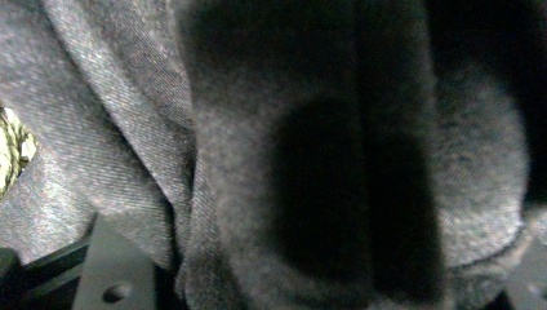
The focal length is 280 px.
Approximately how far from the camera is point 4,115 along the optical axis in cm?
10.4

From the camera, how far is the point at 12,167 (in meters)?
0.104

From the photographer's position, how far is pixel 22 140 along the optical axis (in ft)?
0.359
